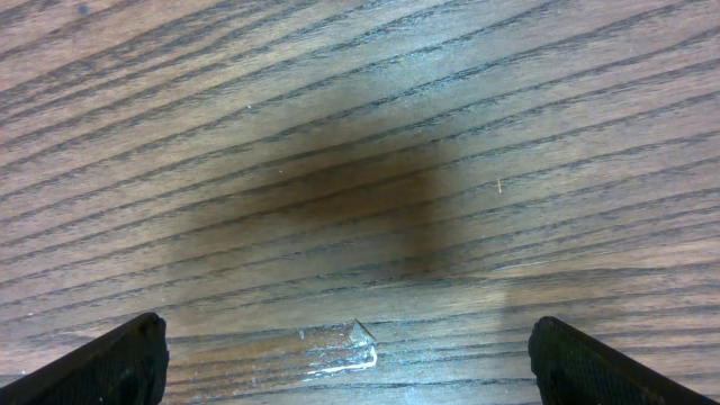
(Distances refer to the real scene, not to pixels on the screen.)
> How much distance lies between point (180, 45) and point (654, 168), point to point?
~14.6 centimetres
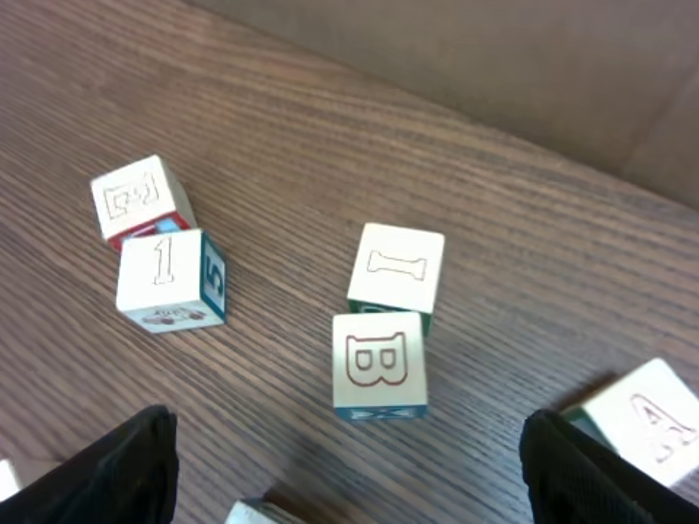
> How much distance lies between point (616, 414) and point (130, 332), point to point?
~18.1 centimetres
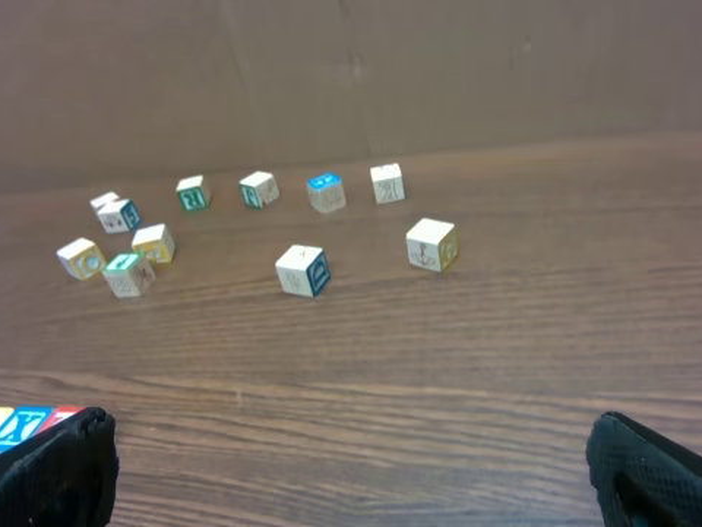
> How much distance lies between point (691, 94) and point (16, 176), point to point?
~99.4 centimetres
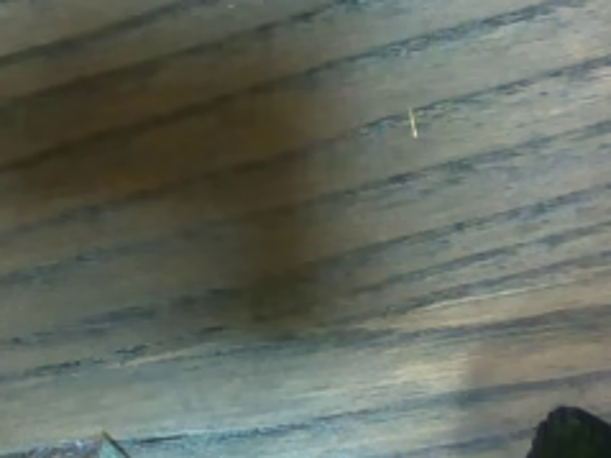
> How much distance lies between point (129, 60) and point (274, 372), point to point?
~4.8 centimetres
